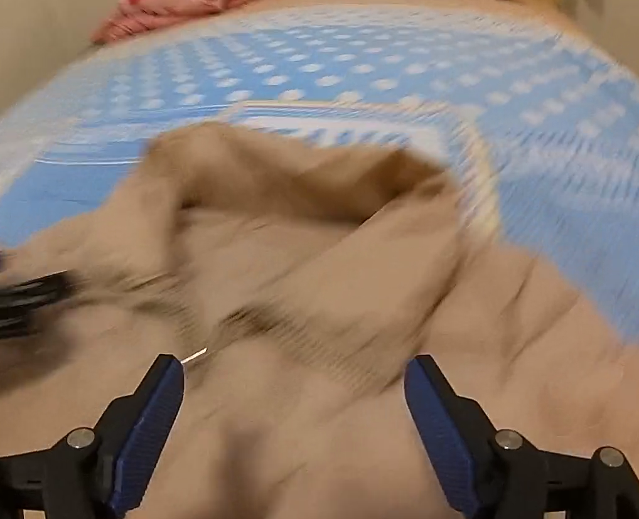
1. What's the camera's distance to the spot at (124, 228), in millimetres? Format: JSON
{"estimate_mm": 247}
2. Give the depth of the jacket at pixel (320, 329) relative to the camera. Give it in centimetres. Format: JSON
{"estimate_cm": 19.3}
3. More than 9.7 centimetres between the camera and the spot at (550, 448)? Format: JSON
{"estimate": true}
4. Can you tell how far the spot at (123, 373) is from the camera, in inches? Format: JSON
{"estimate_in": 7.7}
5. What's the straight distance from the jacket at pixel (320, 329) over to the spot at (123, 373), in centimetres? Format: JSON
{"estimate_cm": 11.7}
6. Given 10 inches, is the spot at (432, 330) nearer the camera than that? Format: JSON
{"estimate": true}
